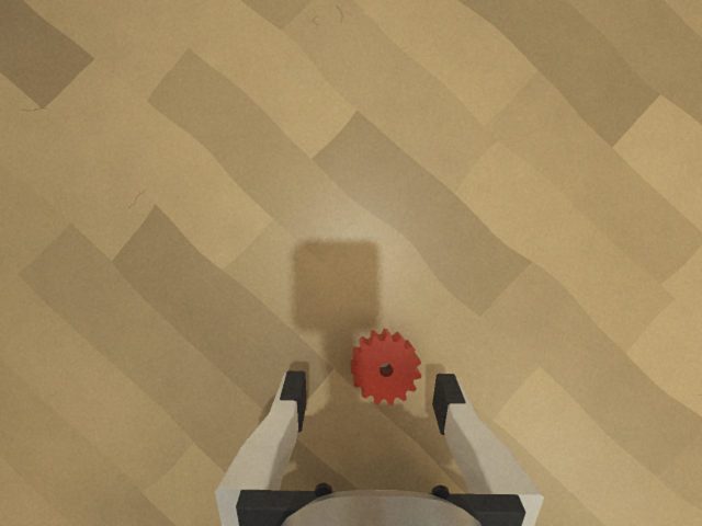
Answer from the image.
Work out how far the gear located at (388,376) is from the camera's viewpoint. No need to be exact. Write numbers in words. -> Seventeen centimetres.
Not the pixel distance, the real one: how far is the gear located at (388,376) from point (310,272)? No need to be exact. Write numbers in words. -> Seven centimetres.
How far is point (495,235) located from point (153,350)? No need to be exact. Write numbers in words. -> Twenty centimetres.
